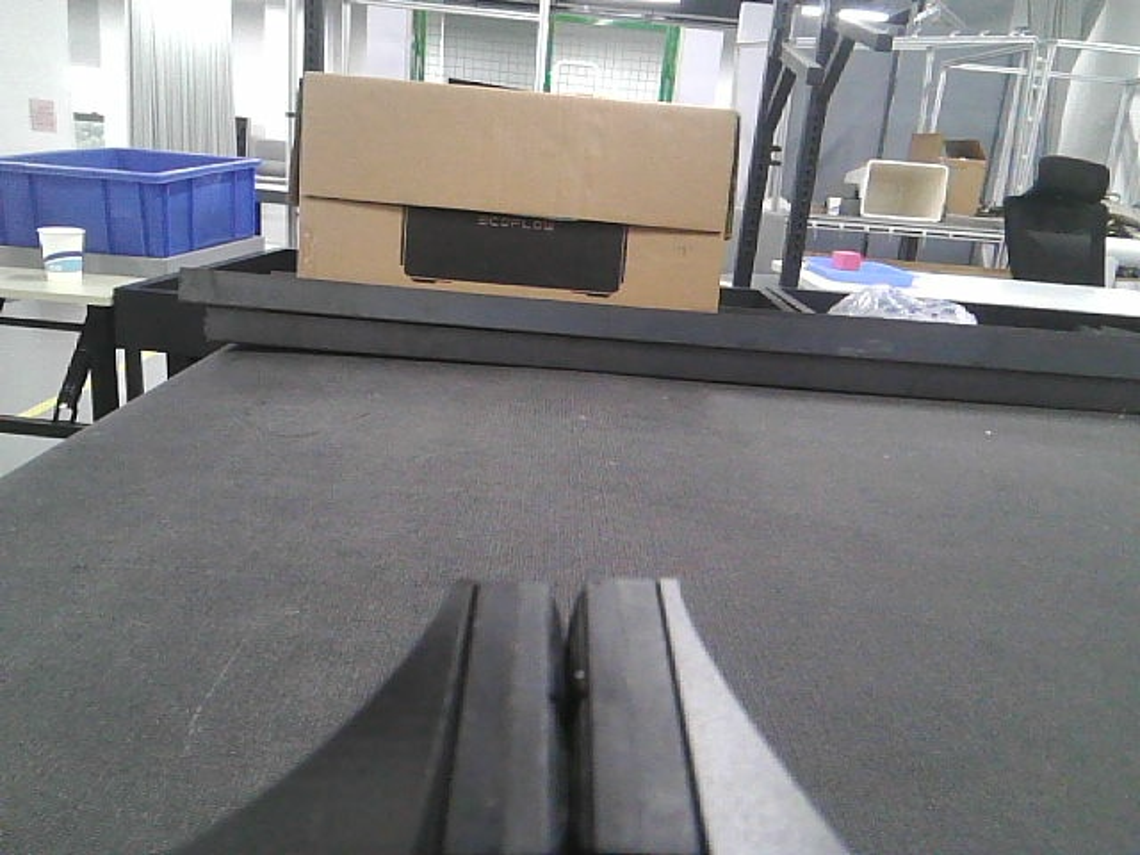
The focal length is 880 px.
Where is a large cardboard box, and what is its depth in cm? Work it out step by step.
Location: (519, 198)
Edge pixels: (300, 174), (729, 211)
Span in the image = √((729 - 300)² + (211 - 174)²) = 431 px
True span ≈ 45.0 cm
Distance from the camera = focal length · true span / span in the image = 880 · 45.0 / 431 = 91.9 cm
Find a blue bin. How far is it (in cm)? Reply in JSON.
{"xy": [125, 198], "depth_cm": 143.9}
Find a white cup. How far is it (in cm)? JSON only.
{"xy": [63, 250], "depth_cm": 139.3}
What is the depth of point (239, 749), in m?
0.345
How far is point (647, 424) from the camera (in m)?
0.789
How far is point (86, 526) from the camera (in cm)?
52.5
